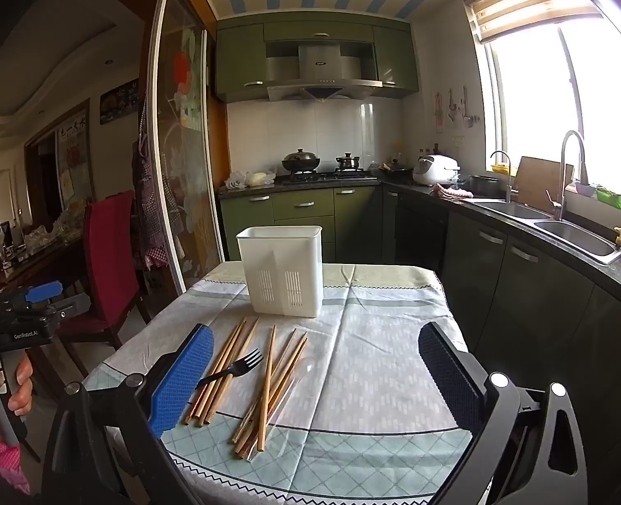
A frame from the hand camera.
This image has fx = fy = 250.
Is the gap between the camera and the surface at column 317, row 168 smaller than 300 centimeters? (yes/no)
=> yes
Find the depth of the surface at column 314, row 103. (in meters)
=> 2.088 meters
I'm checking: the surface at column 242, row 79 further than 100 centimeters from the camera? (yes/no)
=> yes
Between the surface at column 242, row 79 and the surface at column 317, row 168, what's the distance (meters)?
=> 1.093 meters
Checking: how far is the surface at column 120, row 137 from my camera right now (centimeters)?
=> 196.5 centimeters
